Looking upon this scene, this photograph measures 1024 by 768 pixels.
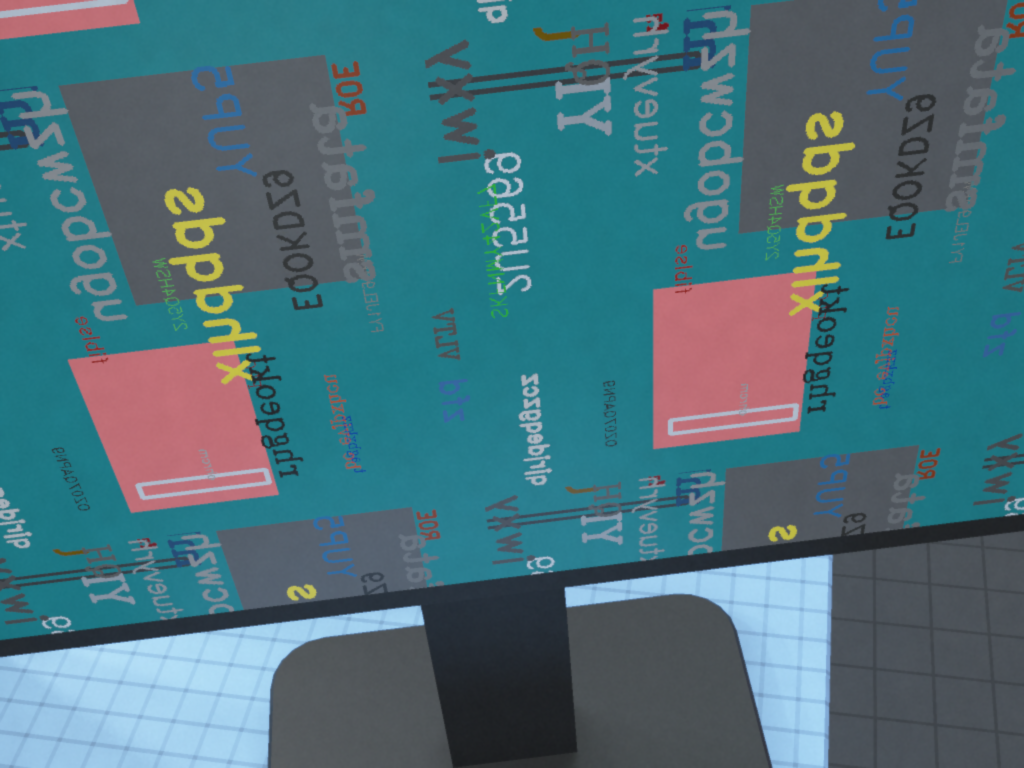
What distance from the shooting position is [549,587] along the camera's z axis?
1.640 ft

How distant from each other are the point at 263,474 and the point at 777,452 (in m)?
0.17

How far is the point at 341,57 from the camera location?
1.117 feet

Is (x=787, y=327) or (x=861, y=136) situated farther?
(x=787, y=327)

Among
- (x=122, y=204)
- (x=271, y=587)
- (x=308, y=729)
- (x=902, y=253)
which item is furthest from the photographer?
(x=308, y=729)

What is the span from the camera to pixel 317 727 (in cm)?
61.8

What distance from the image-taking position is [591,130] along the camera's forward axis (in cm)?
36.3

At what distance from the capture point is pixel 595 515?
473mm

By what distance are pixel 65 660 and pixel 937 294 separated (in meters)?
0.46

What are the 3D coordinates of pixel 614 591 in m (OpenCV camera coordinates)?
(0.050, 0.102, 0.672)

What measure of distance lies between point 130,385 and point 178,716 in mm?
280

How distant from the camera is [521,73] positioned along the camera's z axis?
349 mm

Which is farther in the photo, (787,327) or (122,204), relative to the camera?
(787,327)

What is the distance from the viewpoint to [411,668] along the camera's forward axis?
0.64m

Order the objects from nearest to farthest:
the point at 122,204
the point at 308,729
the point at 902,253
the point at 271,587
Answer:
the point at 122,204 < the point at 902,253 < the point at 271,587 < the point at 308,729

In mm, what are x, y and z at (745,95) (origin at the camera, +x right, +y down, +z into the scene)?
(62, -76, 360)

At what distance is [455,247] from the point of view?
386 mm

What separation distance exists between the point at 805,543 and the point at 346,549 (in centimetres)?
16.6

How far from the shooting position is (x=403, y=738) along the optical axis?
2.004ft

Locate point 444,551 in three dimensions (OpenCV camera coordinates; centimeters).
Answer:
(-2.4, 5.9, 47.9)

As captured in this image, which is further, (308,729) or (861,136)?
(308,729)

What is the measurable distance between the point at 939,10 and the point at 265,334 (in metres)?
0.20

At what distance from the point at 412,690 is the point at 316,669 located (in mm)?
48
